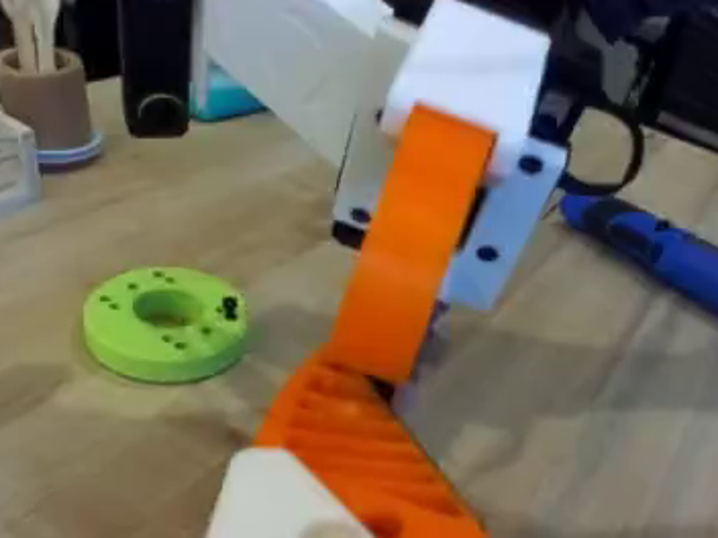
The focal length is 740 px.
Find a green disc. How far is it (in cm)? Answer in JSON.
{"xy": [166, 310], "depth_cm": 43.3}
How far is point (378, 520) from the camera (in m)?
0.11
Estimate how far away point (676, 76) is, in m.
1.80
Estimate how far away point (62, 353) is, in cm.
39.8
